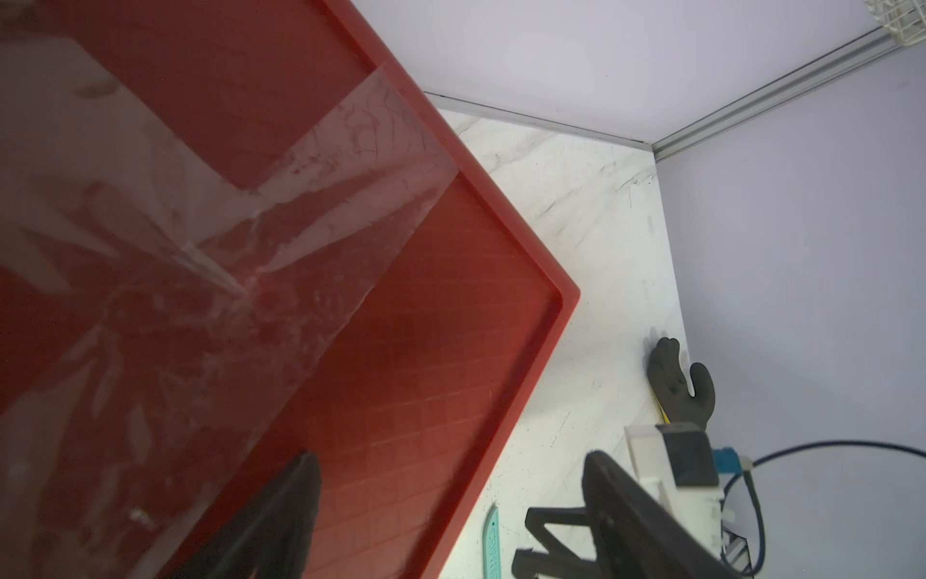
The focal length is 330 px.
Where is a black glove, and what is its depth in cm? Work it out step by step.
Position in the image: (683, 406)
Opposite edges: (660, 339), (703, 428)
Size in pixels = sqrt((703 - 660)**2 + (428 - 339)**2) = 99 px
True size ~ 16.5 cm
Distance = focal length * true size / size in pixels = 330 * 16.5 / 99 = 55.0 cm
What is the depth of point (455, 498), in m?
0.116
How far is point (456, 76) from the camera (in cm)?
39.9
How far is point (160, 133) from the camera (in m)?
0.089
